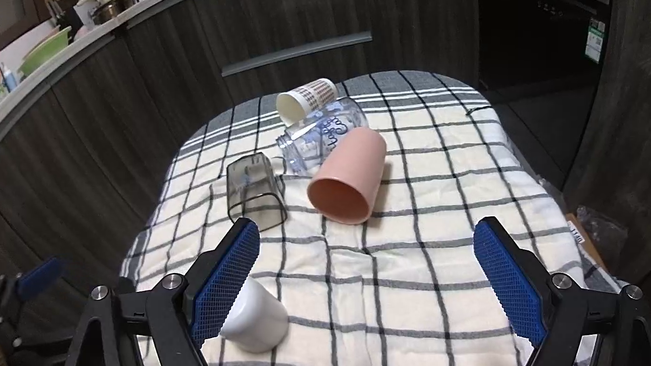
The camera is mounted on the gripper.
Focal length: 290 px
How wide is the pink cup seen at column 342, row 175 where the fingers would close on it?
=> roughly 6.7 cm
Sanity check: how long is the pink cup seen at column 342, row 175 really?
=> roughly 12.0 cm
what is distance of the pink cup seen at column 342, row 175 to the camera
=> roughly 29.4 cm
